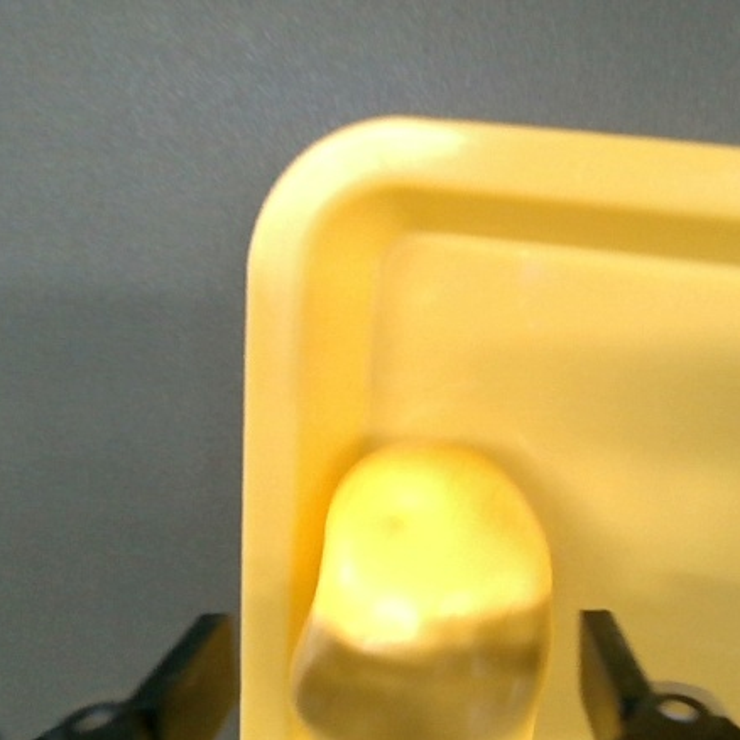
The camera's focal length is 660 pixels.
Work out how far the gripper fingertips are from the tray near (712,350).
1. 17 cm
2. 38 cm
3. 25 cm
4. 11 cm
4
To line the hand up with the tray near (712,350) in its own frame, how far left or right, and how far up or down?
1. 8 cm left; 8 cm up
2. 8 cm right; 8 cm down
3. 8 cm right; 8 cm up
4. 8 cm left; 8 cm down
3
